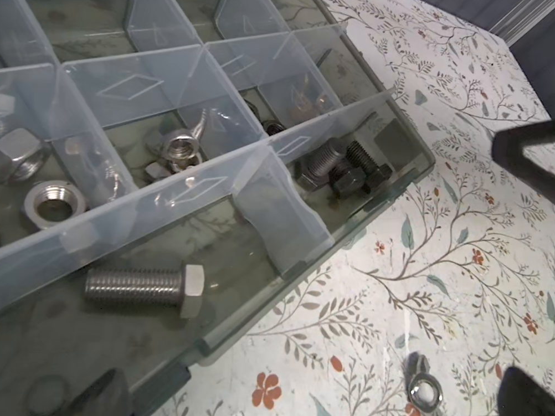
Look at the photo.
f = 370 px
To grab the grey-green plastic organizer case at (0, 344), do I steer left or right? From what I can see, left.
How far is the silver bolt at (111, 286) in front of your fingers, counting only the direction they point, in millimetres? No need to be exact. Still 63 mm.
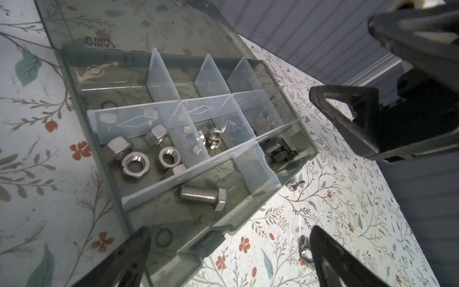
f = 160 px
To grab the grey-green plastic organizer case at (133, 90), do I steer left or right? From what I can see, left.
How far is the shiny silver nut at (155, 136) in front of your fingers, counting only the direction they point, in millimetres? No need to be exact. Still 88 mm.
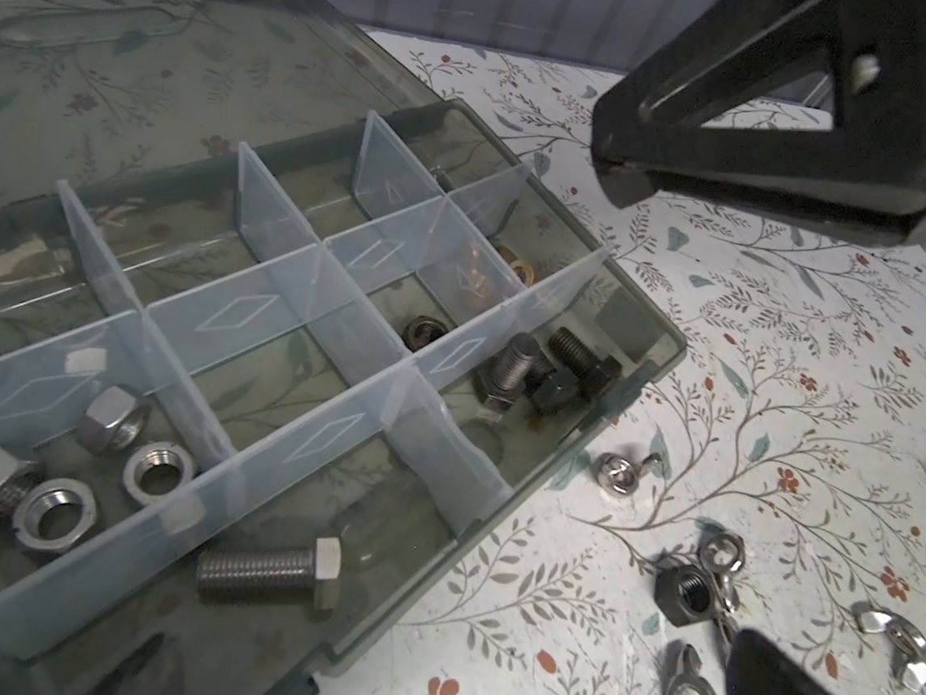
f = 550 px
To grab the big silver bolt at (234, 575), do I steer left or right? From what I can see, left.
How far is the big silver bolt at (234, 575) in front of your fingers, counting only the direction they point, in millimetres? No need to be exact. Still 75 mm.
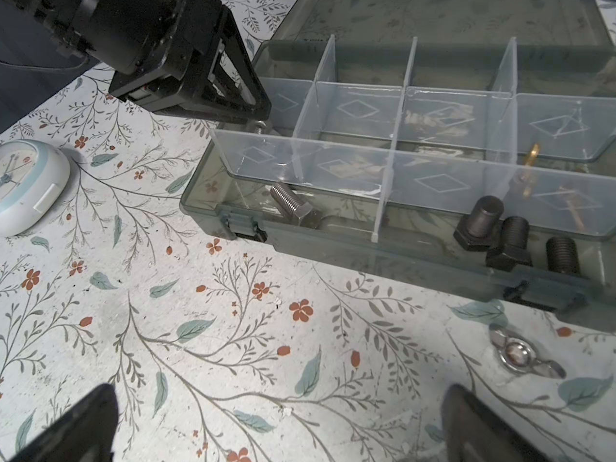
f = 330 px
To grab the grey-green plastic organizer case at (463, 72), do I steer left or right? From what I can see, right.
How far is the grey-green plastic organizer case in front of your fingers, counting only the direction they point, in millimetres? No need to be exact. Still 245 mm.
